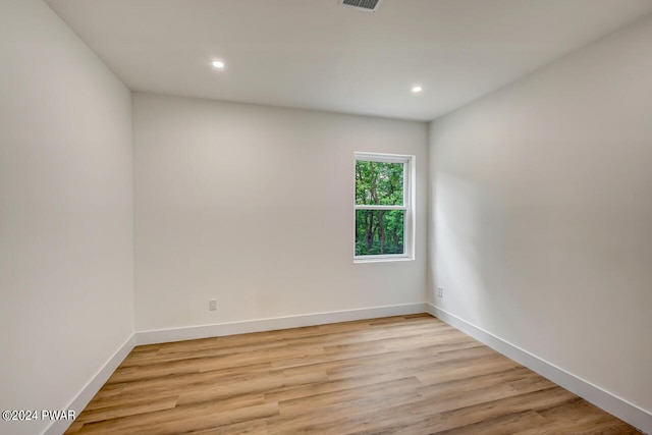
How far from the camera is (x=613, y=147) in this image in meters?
1.89

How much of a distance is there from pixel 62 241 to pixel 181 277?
1.34m

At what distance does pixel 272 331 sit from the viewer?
3.21m

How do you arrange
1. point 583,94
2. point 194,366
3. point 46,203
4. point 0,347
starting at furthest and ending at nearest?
point 194,366
point 583,94
point 46,203
point 0,347

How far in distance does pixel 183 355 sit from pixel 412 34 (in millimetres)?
3339

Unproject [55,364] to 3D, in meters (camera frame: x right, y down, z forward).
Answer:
(-1.61, 0.87, 1.65)

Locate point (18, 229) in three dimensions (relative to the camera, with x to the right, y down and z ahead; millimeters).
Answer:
(-1553, 62, 1407)

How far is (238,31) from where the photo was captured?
1887 mm

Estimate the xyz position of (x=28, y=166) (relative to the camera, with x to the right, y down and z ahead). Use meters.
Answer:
(-1.58, -0.27, 1.47)

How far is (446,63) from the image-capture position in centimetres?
229

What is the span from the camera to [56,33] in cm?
171

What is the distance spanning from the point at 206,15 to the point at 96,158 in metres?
1.35

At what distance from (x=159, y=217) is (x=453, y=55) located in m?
3.09

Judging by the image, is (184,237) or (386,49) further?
(184,237)

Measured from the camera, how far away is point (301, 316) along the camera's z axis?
10.9 ft

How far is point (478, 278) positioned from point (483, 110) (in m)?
1.78

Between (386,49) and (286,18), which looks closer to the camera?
(286,18)

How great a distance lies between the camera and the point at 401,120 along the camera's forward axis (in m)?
3.68

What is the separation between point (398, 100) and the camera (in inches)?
120

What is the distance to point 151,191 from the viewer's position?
9.40ft

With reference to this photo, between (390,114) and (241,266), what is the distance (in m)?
2.56

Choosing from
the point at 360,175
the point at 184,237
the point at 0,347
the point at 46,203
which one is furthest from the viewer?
the point at 360,175
